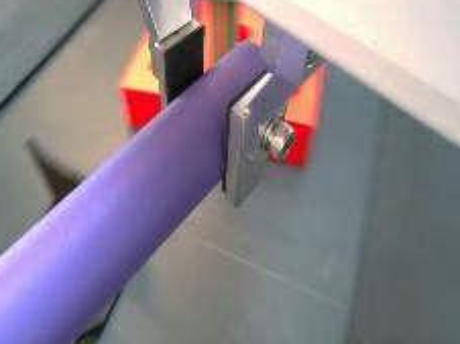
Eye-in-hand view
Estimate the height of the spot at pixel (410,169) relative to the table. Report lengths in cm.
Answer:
around 3.5cm
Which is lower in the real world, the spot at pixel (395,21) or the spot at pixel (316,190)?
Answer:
the spot at pixel (316,190)
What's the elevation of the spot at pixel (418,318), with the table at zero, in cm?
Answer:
around 4.9cm
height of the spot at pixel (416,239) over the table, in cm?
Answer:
around 4.4cm
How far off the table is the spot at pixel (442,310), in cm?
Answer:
around 6.1cm
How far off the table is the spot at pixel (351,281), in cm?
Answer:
around 0.0cm
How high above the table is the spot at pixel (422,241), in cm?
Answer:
around 4.8cm
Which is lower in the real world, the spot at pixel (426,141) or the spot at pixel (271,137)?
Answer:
the spot at pixel (426,141)
